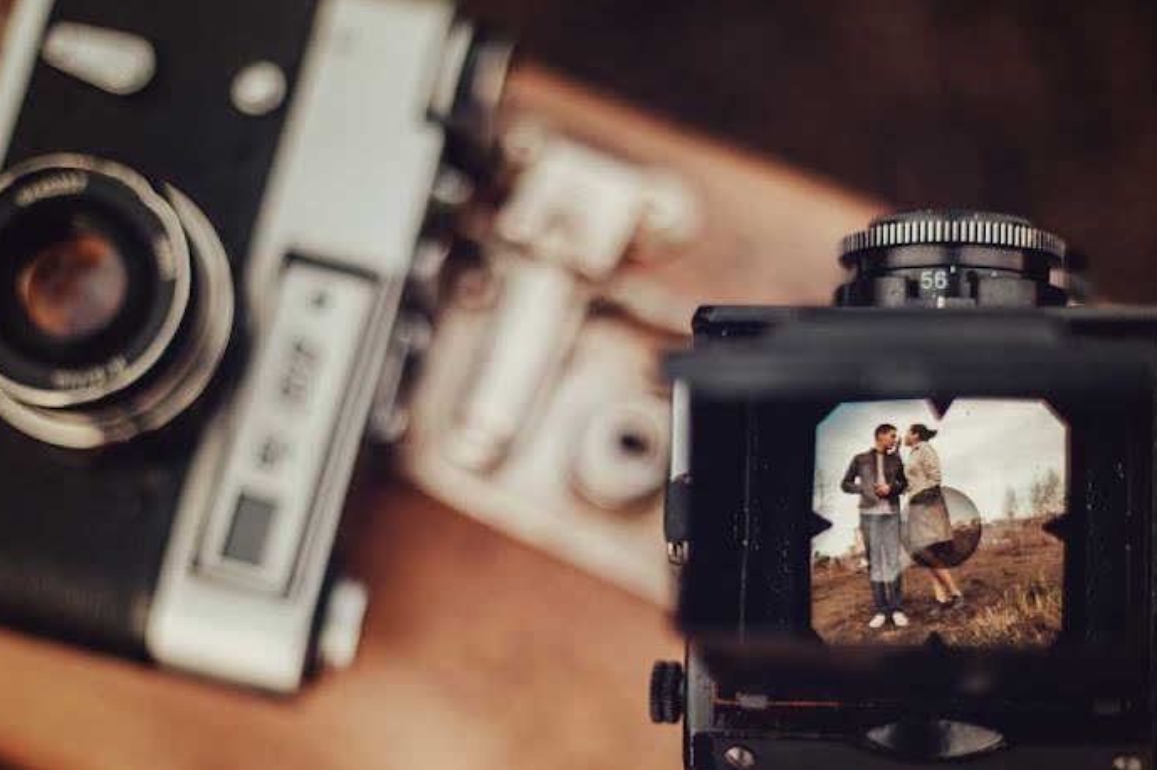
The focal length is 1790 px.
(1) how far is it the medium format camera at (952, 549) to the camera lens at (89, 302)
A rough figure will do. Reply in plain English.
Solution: 7 in or so.
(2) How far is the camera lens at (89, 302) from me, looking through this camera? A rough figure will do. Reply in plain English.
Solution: Its depth is about 13 in.
